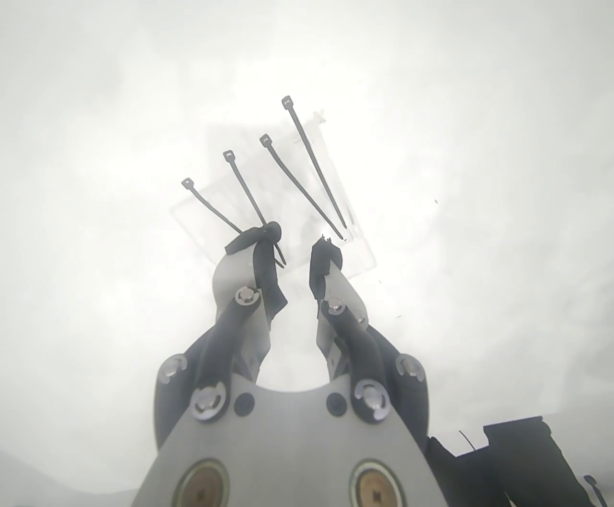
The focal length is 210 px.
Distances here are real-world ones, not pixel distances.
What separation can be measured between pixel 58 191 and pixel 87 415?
0.990 feet

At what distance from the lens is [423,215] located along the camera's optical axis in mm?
172

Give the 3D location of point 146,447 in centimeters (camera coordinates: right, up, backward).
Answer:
(-22.1, -29.0, -31.7)

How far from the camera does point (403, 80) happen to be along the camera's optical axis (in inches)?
5.29

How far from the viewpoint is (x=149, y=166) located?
15.6 cm

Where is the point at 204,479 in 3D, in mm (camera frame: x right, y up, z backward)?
(-20, -50, -47)

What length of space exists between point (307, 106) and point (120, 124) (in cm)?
12.7

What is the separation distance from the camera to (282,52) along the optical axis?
0.419ft

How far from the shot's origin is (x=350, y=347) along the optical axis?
74 mm

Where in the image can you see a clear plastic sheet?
(357, 252)

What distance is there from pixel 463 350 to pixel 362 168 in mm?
230

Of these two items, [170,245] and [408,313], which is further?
[408,313]

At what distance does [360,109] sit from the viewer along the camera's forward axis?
0.141 metres

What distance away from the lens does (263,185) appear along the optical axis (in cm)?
16.2

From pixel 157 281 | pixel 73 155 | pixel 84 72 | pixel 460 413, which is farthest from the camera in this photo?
pixel 460 413

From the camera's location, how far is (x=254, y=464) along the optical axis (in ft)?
0.161

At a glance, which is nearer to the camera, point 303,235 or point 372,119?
point 372,119

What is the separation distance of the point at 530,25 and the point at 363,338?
0.203 metres
